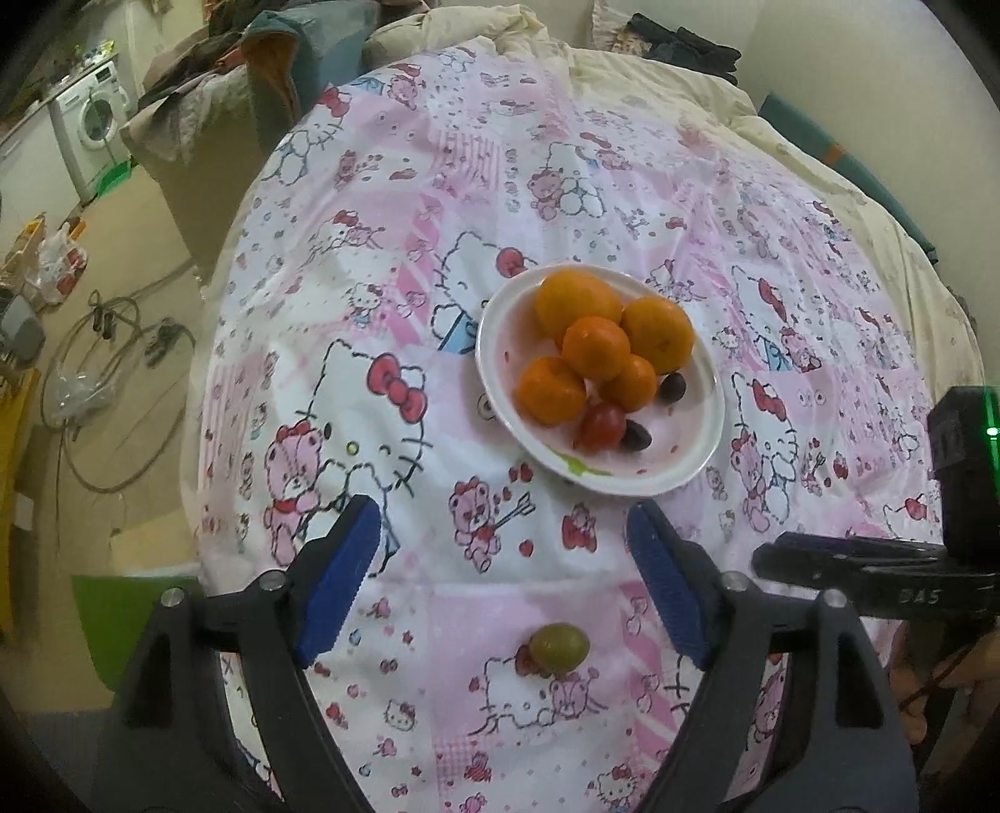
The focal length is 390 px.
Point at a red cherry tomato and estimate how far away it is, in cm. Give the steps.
Location: (602, 427)
Opposite edges: (592, 452), (612, 403)
Size in pixels = sqrt((612 - 592)^2 + (452 - 403)^2) = 53 px
True size ≈ 3.5 cm
Depth = focal length * true size / size in pixels = 390 * 3.5 / 53 = 25.8 cm
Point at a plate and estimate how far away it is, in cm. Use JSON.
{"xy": [685, 430], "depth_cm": 27.4}
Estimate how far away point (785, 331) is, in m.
0.36
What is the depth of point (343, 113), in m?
0.29
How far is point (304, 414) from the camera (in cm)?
21.0
